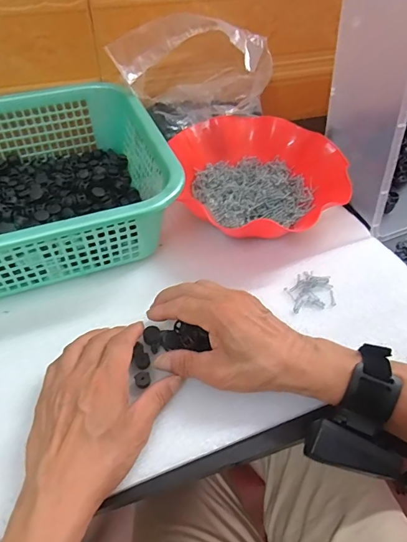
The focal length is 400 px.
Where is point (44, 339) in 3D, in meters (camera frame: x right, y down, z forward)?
(-0.157, 0.068, 0.397)

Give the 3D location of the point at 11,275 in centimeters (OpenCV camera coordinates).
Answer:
(-18.9, 0.5, 39.4)

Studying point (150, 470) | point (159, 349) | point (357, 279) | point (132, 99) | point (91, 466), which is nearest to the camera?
point (91, 466)

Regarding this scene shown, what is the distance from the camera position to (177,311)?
1.142 ft

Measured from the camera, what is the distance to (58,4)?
0.483m

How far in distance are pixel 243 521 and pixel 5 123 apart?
59.6cm

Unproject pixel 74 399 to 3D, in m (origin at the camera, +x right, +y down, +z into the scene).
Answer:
(-0.097, 0.097, 0.301)

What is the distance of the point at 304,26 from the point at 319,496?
65.7 centimetres

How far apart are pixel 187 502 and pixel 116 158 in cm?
45.7

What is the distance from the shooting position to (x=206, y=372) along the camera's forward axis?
33.8 cm

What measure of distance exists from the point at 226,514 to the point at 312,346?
275 millimetres

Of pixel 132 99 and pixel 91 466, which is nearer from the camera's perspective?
pixel 91 466

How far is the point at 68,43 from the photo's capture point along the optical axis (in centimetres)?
51.8

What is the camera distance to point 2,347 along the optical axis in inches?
15.31

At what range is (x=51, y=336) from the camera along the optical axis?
0.400 metres

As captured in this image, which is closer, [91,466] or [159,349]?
[91,466]

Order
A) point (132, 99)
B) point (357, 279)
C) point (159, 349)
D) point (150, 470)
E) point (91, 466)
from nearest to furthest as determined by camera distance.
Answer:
1. point (91, 466)
2. point (150, 470)
3. point (159, 349)
4. point (357, 279)
5. point (132, 99)

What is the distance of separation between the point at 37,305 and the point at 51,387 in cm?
12.2

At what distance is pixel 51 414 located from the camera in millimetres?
302

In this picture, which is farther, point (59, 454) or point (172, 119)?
point (172, 119)

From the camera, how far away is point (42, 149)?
0.573 m

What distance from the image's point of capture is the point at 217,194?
0.517m
